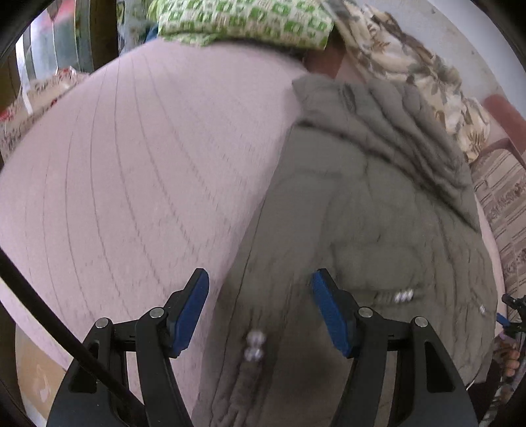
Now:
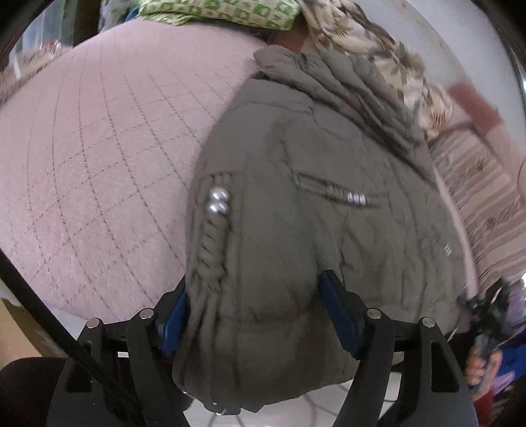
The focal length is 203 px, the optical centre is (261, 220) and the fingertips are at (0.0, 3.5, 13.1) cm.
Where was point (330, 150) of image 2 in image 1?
[383, 233]
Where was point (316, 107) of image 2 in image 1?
[368, 165]
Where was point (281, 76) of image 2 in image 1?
[329, 124]
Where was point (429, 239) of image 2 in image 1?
[466, 307]
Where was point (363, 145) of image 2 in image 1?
[416, 210]
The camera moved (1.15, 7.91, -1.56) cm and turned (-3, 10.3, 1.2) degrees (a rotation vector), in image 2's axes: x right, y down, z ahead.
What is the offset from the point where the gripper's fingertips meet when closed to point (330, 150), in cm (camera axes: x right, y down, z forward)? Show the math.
In image 1: (383, 233)
Lens distortion: too large to triangulate
Depth by eye ≈ 19.9 cm
Right of the camera ≈ 7.4 cm
Down from the camera ≈ -7.4 cm
From the fingertips = (right, down, depth) − fingertips = (7.4, -7.4, 19.9) − (0.0, 3.5, 13.1) = (7.4, -10.9, 6.8) cm
Between the fingers? no
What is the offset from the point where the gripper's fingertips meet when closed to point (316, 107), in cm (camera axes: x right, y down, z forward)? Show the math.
In image 1: (368, 165)
Lens distortion: too large to triangulate
Depth by eye ≈ 24.7 cm
Right of the camera ≈ 7.6 cm
Down from the camera ≈ -15.8 cm
From the fingertips = (right, down, depth) − fingertips = (7.6, -15.8, 24.7) − (0.0, 3.5, 13.1) = (7.6, -19.3, 11.6) cm
Between the fingers? no
